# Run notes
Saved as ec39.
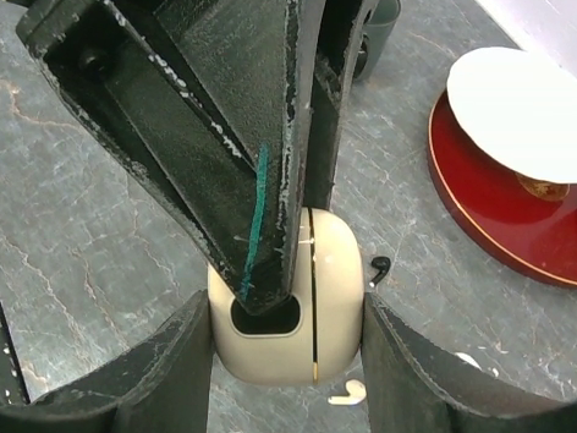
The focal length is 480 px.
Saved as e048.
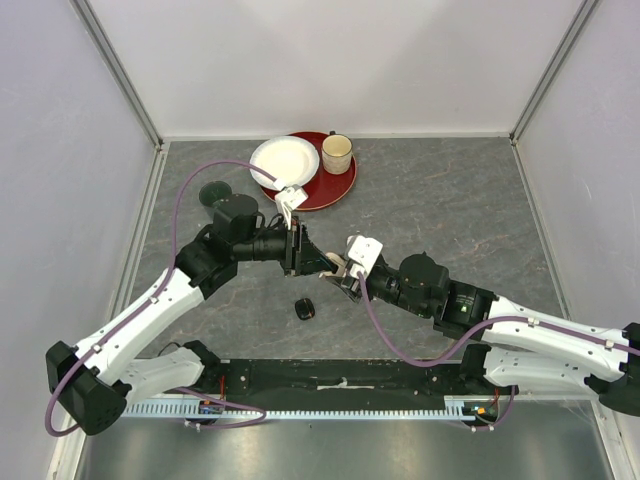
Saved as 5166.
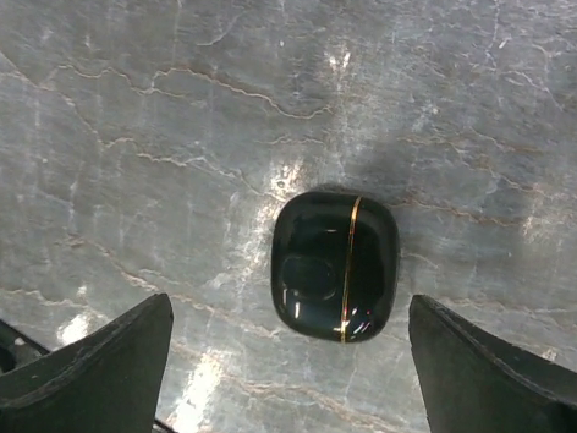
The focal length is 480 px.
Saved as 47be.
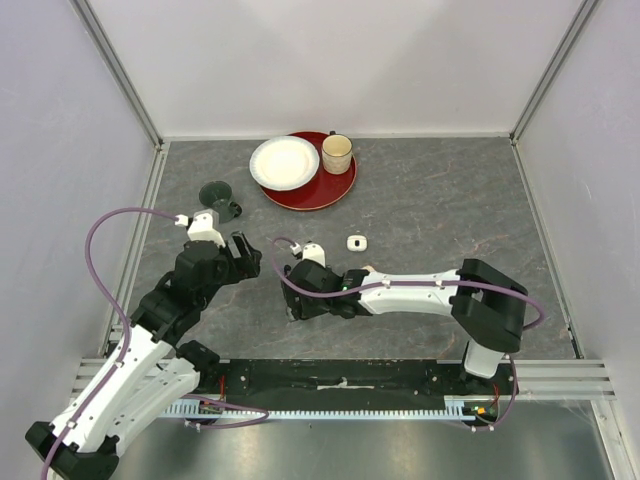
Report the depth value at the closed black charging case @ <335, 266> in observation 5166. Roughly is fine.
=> 157 mm
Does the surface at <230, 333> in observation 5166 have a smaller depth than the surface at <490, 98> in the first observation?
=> Yes
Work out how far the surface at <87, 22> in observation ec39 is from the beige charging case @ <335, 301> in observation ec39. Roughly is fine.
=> 89 mm
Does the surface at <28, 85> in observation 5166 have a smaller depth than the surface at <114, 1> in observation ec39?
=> No
